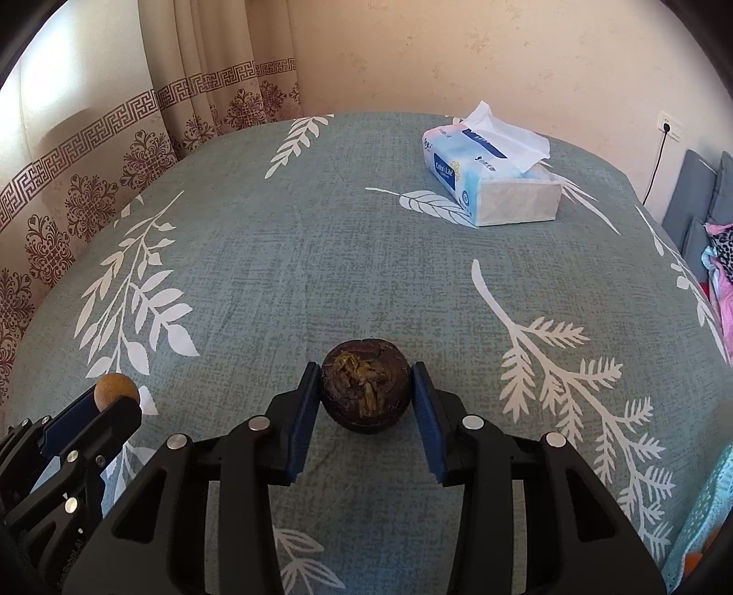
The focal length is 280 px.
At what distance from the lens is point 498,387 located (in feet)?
0.420

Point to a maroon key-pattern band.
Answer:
(100,132)

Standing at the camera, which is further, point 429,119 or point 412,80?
point 412,80

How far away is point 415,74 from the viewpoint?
0.697 meters

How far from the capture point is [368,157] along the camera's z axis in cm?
29.4

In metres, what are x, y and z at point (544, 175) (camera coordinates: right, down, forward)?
(0.148, -0.101, 0.178)

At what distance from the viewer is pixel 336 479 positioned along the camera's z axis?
109 millimetres

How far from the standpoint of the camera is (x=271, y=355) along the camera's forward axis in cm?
15.3

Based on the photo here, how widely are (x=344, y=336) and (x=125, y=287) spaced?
224 millimetres

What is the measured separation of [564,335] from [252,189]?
12.48 inches

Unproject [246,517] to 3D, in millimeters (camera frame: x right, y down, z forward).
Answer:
(-25, 47, 43)

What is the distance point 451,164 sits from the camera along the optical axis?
212mm

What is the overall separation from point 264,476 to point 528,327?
0.154 m

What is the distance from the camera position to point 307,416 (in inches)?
3.64

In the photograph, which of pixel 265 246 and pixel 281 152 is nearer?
pixel 265 246

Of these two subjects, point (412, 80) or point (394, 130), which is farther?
point (412, 80)

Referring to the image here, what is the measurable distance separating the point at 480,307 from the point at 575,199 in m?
0.213

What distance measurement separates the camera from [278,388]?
14.0 centimetres
